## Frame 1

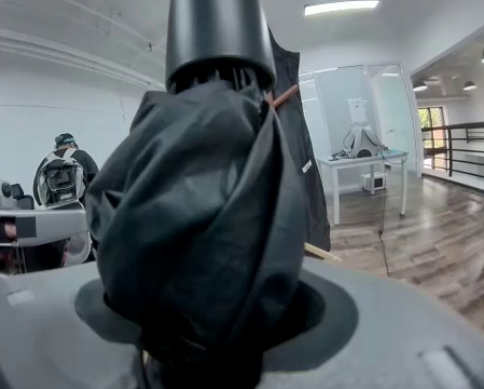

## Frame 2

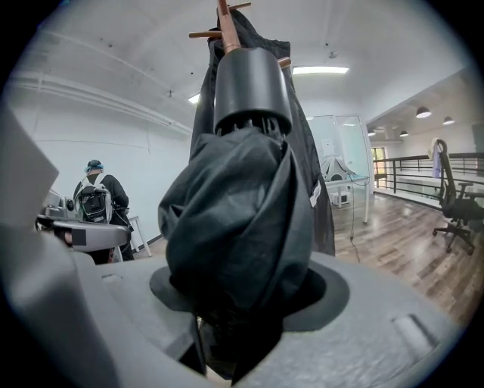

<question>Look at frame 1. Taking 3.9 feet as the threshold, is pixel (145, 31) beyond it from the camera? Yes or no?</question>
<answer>yes</answer>
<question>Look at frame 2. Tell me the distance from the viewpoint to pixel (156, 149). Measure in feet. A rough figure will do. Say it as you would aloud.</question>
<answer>eight feet</answer>
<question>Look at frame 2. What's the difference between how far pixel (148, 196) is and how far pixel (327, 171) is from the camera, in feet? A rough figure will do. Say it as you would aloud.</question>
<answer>two feet</answer>
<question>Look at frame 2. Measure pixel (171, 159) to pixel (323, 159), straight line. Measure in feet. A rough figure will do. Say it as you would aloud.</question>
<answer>fourteen feet</answer>
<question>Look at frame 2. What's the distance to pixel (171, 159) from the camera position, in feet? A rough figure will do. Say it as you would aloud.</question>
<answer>ten feet</answer>
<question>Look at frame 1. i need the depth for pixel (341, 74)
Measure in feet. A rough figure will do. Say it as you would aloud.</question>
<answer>nine feet</answer>
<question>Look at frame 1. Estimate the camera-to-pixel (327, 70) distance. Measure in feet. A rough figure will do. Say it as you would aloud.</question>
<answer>nine feet</answer>
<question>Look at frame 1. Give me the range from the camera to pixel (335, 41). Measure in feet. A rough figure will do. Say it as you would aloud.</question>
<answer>eight feet</answer>
